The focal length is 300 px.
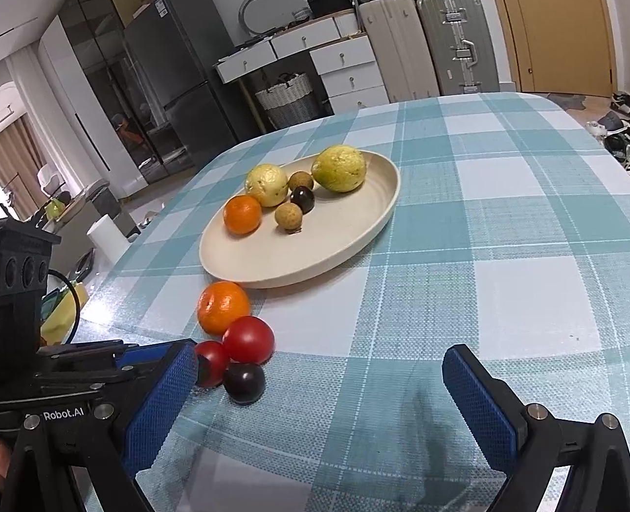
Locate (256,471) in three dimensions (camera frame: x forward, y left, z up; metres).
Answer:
(0.130, 0.032, -0.116)

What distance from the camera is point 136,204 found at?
254.5cm

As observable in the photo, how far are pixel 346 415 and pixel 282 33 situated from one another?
1947mm

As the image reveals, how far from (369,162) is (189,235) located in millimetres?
238

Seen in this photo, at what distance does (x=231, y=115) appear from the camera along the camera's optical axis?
191.5 centimetres

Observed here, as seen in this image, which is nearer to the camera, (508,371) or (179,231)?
(508,371)

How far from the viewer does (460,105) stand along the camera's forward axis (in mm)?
403

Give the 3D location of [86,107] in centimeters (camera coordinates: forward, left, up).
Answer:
(214.6, 236.9, 155.5)

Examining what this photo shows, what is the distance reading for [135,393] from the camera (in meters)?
0.071

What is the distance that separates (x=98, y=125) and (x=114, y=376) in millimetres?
3367

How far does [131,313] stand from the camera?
28.4 cm

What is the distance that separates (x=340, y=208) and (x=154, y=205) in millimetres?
2338

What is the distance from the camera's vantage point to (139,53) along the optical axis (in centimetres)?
162.2

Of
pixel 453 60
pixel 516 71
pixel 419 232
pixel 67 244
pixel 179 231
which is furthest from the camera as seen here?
pixel 516 71

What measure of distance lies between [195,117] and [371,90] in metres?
1.275

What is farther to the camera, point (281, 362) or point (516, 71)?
point (516, 71)

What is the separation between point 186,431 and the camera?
16.1cm

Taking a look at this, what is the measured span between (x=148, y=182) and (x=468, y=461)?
3.350 m

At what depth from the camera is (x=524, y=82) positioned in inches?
59.31

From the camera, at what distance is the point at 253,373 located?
0.162 m

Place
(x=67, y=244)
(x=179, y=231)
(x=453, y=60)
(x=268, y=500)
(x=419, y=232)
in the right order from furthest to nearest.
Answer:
(x=453, y=60) > (x=67, y=244) > (x=179, y=231) > (x=419, y=232) > (x=268, y=500)

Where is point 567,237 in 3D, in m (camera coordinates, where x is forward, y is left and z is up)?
(0.162, -0.184, 0.016)

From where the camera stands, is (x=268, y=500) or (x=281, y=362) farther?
(x=281, y=362)
